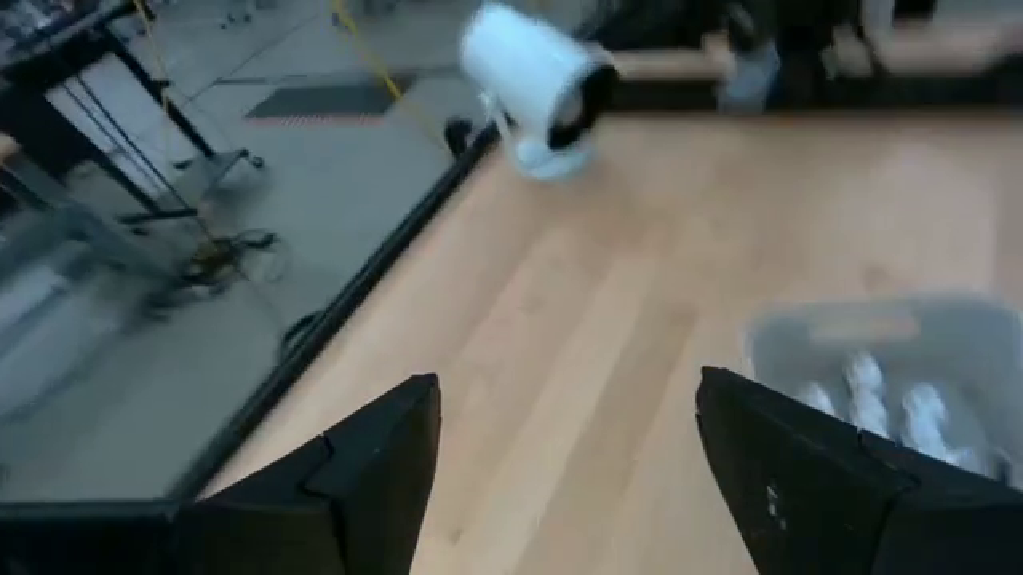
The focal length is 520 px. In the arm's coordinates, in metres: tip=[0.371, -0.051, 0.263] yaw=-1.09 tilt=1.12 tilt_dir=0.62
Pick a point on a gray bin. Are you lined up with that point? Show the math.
Gray bin: pixel (895, 339)
Spot straight below the gripper: below the picture
Error right in the picture: about 0.171 m
Error up in the picture: about 0.136 m
Picture right, in the arm's axes = (cos(yaw), sin(yaw)) = (cos(-1.09), sin(-1.09)) = (0.462, -0.887)
Picture up, in the arm's axes = (-sin(yaw), cos(yaw)) = (0.887, 0.462)
Move = error right * picture right + error up * picture up = 0.171 * (0.462, -0.887) + 0.136 * (0.887, 0.462) = (0.200, -0.089) m
Target = tip + move = (0.371, -0.051) + (0.200, -0.089) = (0.571, -0.140) m
Length of the move = sqrt(0.200^2 + (-0.089)^2) = 0.219 m
Lined up (within 0.02 m)? 0.219 >= 0.02, so no
